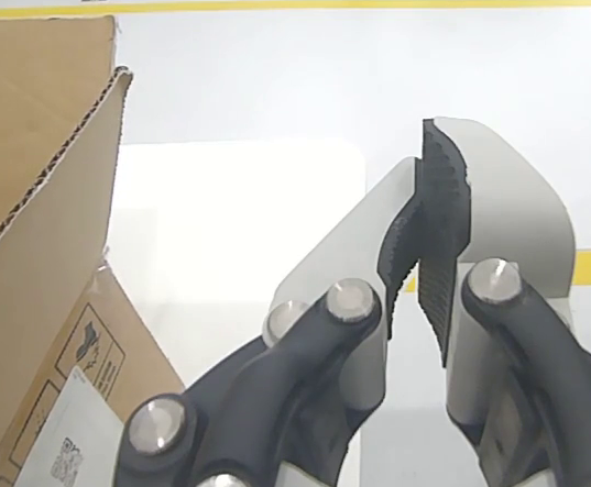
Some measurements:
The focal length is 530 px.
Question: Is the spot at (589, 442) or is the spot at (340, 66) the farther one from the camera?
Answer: the spot at (340, 66)

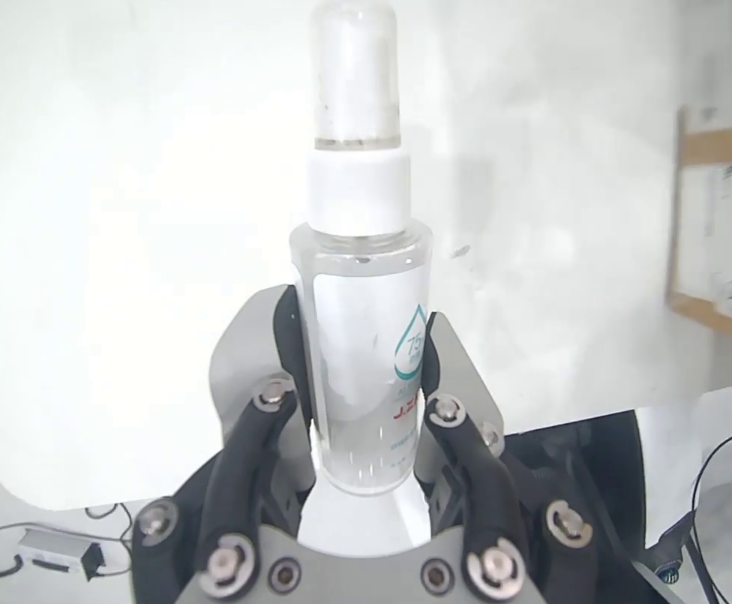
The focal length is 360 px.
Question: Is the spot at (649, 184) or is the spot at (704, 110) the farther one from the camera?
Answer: the spot at (649, 184)

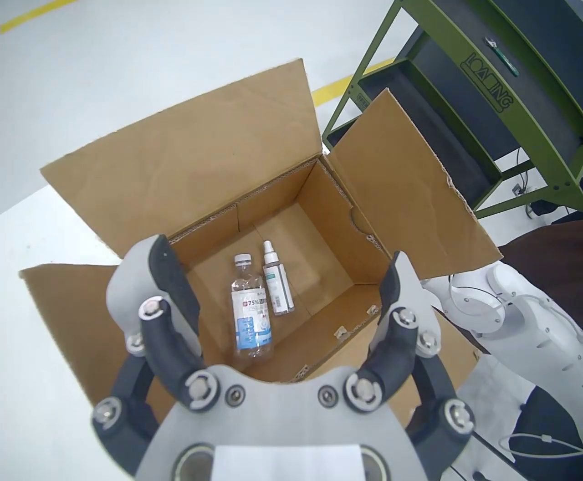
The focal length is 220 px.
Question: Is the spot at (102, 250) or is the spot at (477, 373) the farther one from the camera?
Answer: the spot at (477, 373)

